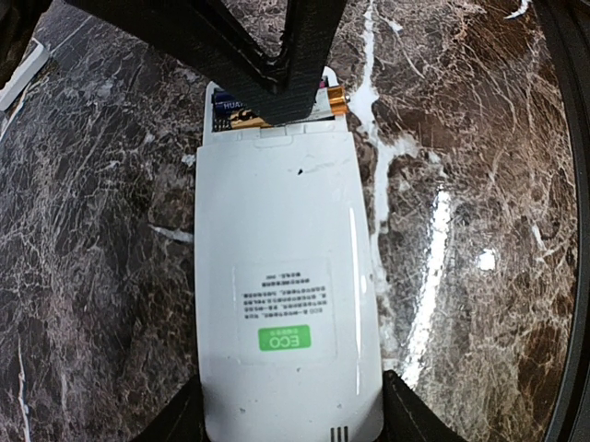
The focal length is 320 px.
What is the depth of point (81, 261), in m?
0.117
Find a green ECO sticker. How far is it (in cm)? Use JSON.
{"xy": [296, 336], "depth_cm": 8.5}
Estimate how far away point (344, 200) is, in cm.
9.6
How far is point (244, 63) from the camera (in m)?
0.078
